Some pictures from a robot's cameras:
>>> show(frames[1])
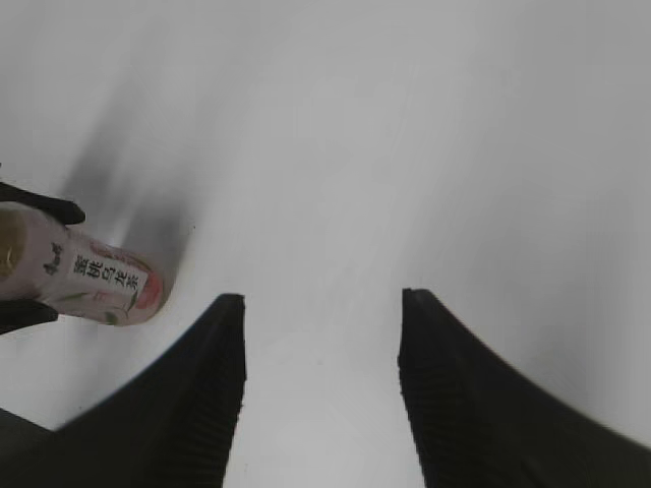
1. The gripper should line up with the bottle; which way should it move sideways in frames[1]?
left
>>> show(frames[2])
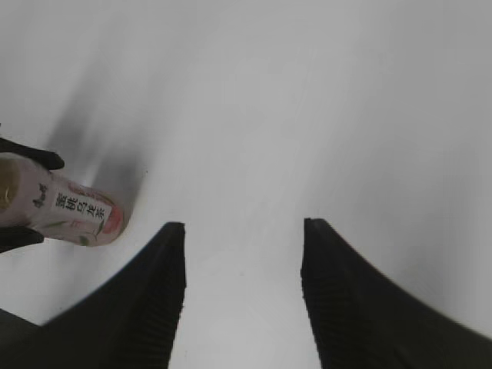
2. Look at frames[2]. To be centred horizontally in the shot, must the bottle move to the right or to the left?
right
